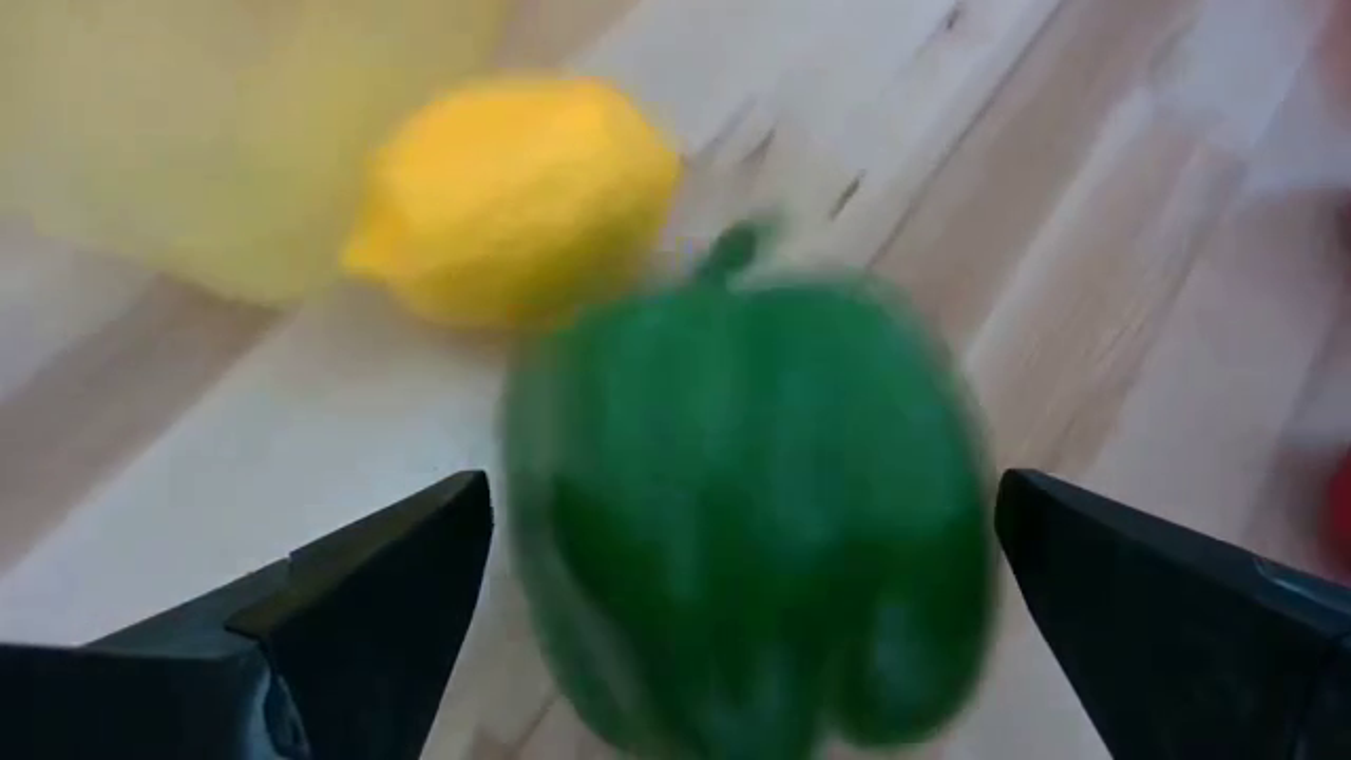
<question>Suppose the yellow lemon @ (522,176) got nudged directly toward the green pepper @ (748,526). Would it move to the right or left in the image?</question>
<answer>Right</answer>
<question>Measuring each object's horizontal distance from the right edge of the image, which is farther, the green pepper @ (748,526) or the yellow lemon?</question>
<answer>The yellow lemon</answer>
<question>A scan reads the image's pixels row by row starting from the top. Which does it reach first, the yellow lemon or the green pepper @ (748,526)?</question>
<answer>The yellow lemon</answer>
